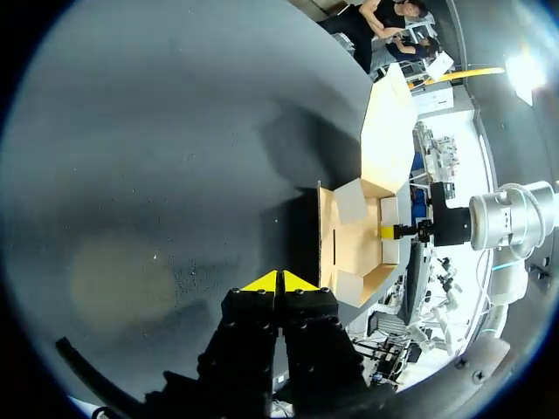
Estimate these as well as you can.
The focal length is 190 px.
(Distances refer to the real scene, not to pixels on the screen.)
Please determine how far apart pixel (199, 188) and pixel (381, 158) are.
roughly 8.1 inches
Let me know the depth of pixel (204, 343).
roughly 4.0 inches
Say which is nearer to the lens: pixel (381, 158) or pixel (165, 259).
pixel (165, 259)
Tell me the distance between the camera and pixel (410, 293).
roughly 39.3 inches
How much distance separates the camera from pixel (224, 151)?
roughly 5.2 inches
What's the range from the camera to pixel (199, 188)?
roughly 4.6 inches
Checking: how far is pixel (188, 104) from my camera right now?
roughly 4.4 inches
